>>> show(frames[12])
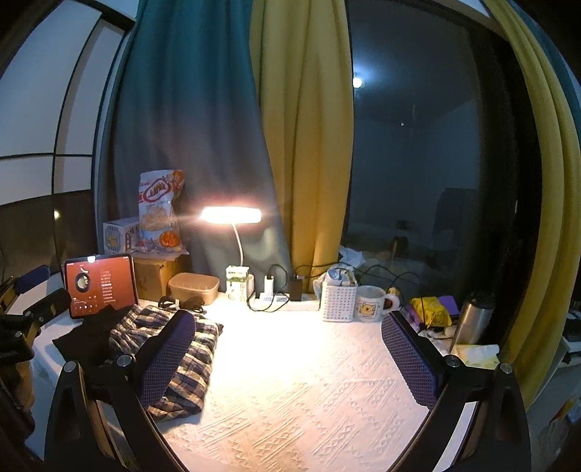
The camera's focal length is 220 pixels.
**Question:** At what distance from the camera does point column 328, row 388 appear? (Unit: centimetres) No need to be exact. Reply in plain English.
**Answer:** As far as I can tell, point column 328, row 388 is 37 cm from the camera.

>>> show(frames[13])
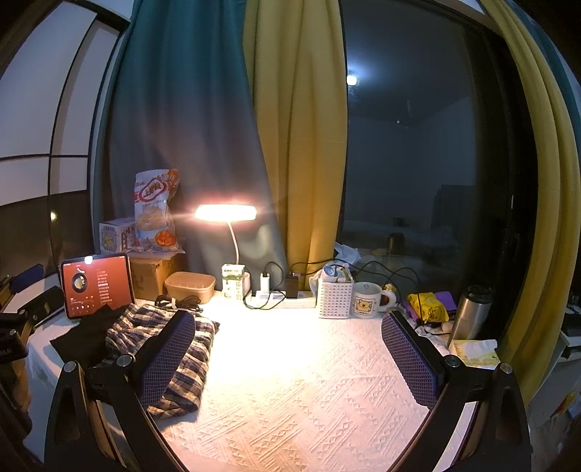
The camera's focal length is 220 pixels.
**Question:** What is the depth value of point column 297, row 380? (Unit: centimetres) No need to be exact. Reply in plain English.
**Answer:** The estimated depth of point column 297, row 380 from the camera is 39 cm.

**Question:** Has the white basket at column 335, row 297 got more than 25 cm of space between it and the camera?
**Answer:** Yep.

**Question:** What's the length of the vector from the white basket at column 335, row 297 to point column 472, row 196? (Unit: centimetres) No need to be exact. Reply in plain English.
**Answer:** The real-world distance between the white basket at column 335, row 297 and point column 472, row 196 is approximately 86 cm.

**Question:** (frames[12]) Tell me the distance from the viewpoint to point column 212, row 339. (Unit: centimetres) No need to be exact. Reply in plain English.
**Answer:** Point column 212, row 339 is at a depth of 45 cm.

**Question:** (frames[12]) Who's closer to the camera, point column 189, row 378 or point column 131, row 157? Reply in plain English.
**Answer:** Between point column 189, row 378 and point column 131, row 157, the one closer to the camera is point column 189, row 378.

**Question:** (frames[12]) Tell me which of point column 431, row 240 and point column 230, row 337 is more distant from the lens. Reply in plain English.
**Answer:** Between point column 431, row 240 and point column 230, row 337, the object deeper in the scene is point column 431, row 240.

